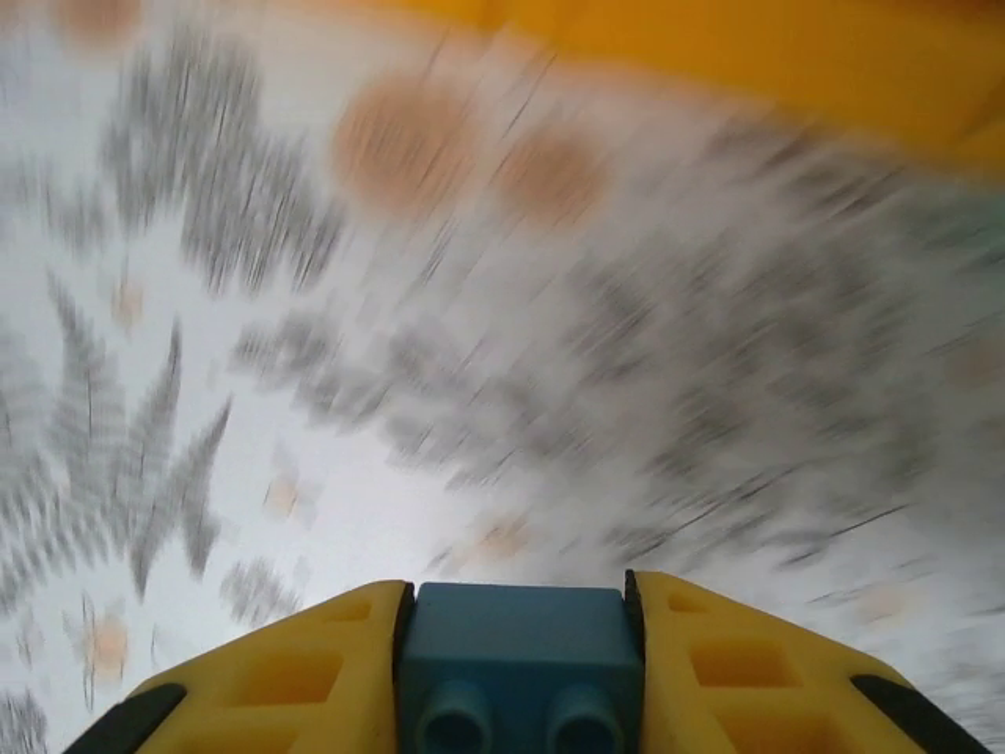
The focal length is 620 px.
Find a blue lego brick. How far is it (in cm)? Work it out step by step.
Pixel: (507, 668)
Edge pixels: (398, 668), (643, 668)
Span in pixels = 643 - 398 = 245 px
Real span ≈ 2.7 cm
Depth = focal length × real span / span in pixels = 620 × 2.7 / 245 = 6.8 cm
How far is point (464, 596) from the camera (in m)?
0.081
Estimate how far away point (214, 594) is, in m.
0.174
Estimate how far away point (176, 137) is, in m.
0.178
